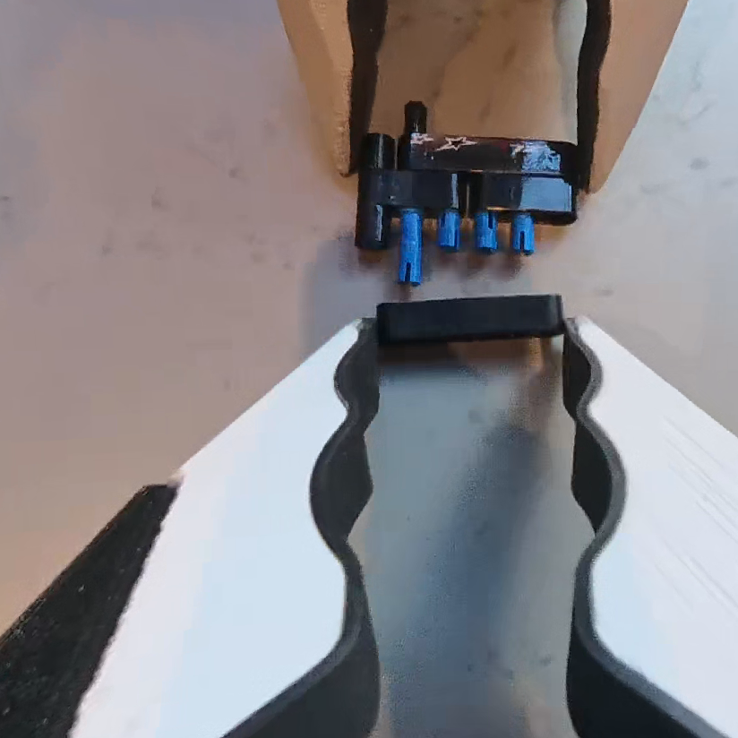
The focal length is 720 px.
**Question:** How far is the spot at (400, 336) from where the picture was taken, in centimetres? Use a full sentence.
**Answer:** The spot at (400, 336) lies at roughly 14.9 cm from the camera.

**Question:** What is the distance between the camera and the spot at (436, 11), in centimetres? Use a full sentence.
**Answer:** Looking through the camera, the spot at (436, 11) is about 16.9 cm away.

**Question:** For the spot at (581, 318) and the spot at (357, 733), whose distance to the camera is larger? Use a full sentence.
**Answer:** Between the spot at (581, 318) and the spot at (357, 733), the object deeper in the scene is the spot at (581, 318).

